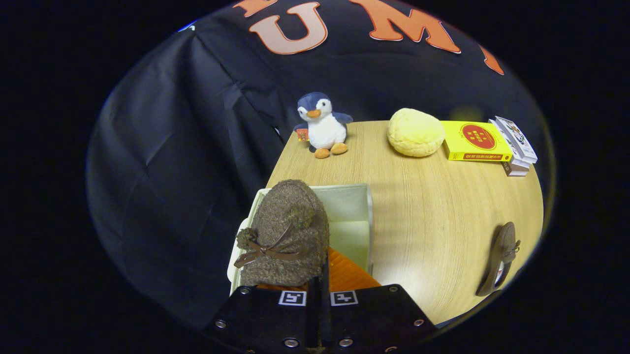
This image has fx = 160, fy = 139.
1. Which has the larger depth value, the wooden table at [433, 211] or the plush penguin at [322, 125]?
The plush penguin is further away.
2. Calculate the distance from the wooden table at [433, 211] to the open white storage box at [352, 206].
About 21.8 cm apart.
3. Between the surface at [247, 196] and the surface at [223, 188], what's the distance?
Close to 20.1 cm.
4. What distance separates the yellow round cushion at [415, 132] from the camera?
Maybe 35.7 cm.
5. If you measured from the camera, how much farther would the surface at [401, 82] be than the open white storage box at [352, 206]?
14.0 cm more distance.
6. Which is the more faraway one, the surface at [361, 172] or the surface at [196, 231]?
I'd go with the surface at [196, 231].
